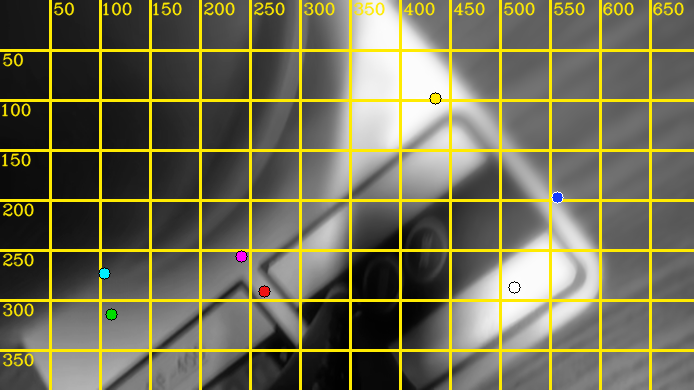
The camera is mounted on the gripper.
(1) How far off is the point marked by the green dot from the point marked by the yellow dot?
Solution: 112mm
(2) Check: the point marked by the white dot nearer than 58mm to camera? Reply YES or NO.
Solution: NO
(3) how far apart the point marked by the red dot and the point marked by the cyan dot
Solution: 45mm
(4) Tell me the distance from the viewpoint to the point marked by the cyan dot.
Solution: 97mm
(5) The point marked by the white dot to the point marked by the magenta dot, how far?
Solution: 74mm
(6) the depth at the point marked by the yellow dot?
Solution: 90mm
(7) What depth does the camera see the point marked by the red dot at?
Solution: 98mm
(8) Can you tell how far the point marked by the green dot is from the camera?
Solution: 104mm
